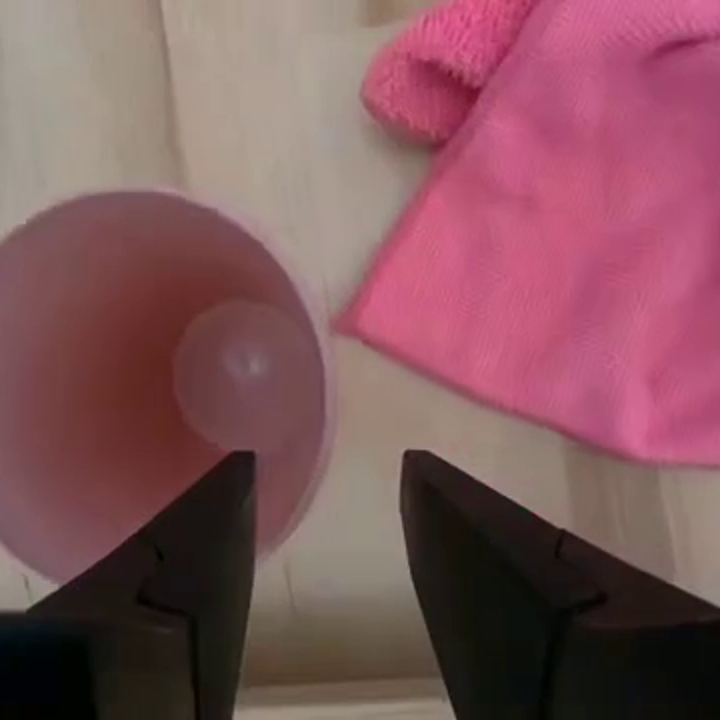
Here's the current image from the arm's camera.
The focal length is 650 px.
Where is the small pink cup left-right relative to the gripper fingers, and how far? Say it as you would aloud.
Left: five centimetres
Is the pink cloth near [649, 271] at a distance of less than 20 centimetres from the tips of the gripper fingers?
Yes
Give me the range from the camera to the small pink cup. Say it as you would aloud.
Twenty centimetres
